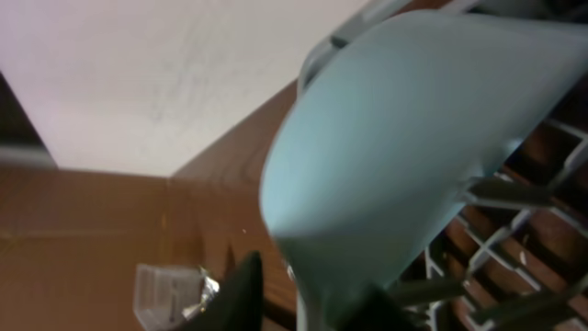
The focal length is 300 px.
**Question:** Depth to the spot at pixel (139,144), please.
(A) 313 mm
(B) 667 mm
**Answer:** (B)

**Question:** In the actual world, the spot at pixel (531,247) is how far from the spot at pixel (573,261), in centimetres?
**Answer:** 1.8 cm

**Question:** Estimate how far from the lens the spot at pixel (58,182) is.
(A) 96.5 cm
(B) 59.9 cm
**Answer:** (A)

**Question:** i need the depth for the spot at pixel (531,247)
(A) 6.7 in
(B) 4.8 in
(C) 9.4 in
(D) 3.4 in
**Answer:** (A)

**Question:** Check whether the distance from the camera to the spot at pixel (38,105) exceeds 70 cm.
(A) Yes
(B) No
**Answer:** (B)

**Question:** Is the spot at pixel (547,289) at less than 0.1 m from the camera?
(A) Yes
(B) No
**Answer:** (B)

